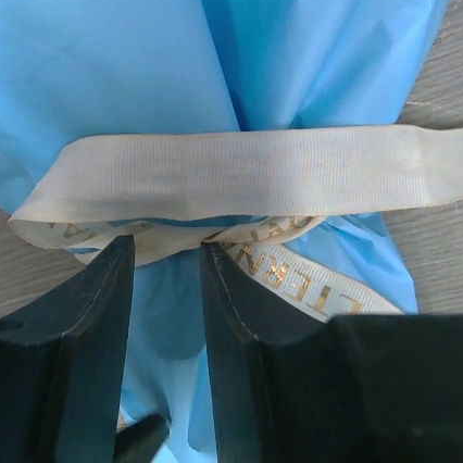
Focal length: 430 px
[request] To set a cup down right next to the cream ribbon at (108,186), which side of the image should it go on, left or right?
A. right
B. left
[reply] B
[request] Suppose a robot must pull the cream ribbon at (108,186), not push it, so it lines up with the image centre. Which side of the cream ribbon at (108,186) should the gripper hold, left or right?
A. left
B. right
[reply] B
